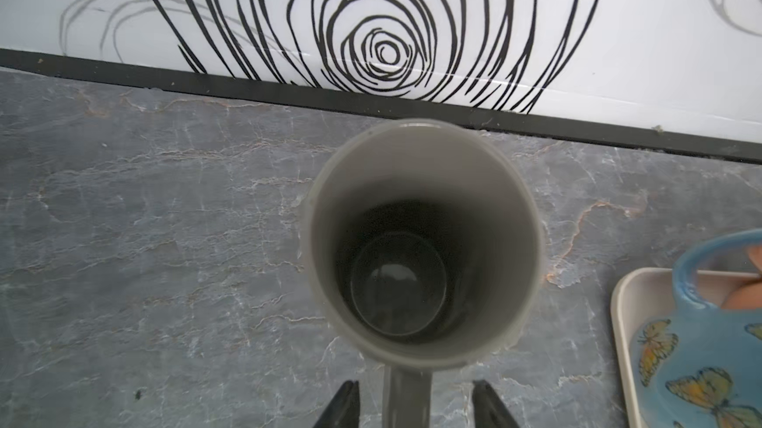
A puck slides from the tray at pixel (643, 299) horizontally toward the left border of the image. Will it go over the image's central vertical line?
Answer:
Yes
If the camera wanted to lean toward the butterfly mug at pixel (736, 375), which way would it lean, left or right?
Answer:
Right
